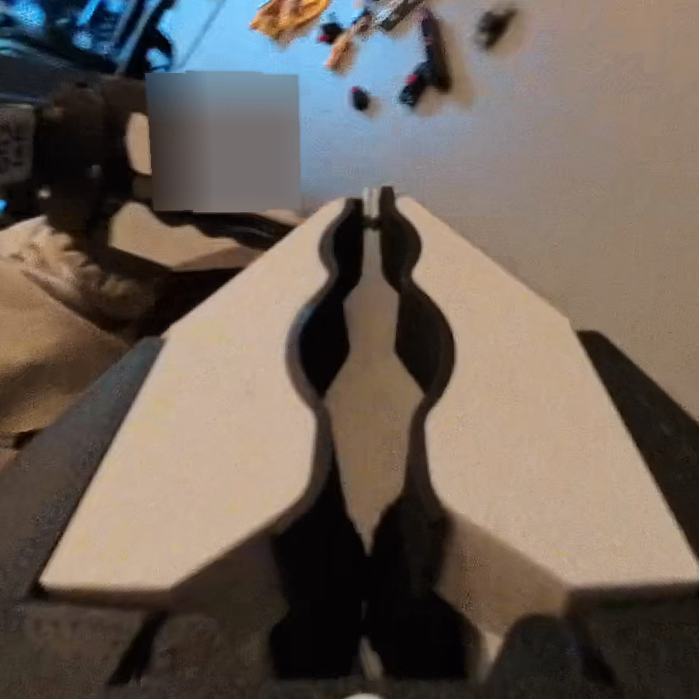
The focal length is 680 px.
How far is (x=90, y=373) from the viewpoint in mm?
443

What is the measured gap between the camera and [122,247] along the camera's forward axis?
324 millimetres

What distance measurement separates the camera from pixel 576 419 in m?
0.082

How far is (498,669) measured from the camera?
0.060 m

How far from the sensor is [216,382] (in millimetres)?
89

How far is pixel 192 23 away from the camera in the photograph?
0.905 metres
